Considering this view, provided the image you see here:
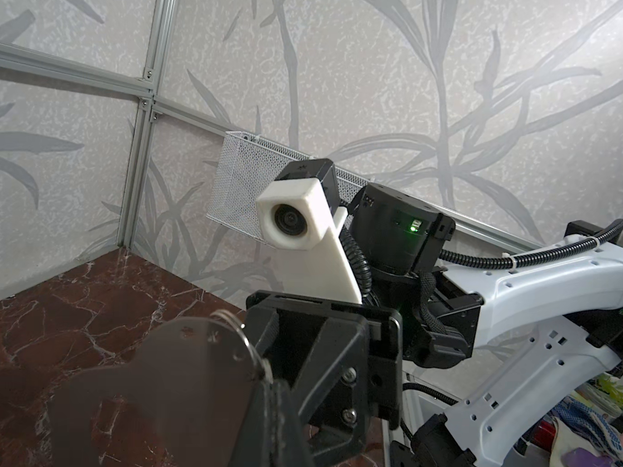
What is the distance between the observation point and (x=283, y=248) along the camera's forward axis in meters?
0.178

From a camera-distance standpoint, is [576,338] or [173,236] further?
[173,236]

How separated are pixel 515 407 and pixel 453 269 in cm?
20.7

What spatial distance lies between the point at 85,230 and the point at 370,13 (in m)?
0.763

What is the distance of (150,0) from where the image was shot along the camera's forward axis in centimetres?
60.4

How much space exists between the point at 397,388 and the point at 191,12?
2.572 ft

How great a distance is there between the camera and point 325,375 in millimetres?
145

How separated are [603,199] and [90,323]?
3.167ft

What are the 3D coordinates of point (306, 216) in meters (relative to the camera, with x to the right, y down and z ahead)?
(-0.004, -0.009, 0.160)

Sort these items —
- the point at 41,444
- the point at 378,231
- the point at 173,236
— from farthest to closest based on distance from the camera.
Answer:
the point at 173,236
the point at 41,444
the point at 378,231

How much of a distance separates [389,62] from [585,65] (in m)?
0.320

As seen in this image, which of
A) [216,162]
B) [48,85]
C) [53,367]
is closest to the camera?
[53,367]

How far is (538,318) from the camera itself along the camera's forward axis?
324 mm

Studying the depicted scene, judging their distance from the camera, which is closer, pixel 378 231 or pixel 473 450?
pixel 378 231

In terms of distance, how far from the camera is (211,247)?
2.553ft

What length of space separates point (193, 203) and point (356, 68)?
1.576 feet

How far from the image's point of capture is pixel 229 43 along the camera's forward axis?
65.2 centimetres

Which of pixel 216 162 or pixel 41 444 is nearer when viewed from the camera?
pixel 41 444

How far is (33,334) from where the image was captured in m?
0.448

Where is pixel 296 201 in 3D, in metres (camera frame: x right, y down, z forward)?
(-0.009, -0.016, 0.157)

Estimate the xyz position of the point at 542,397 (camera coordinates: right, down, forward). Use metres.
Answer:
(0.262, 0.177, 0.398)

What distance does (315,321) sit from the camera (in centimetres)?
18.0

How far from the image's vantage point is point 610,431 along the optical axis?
74.5cm
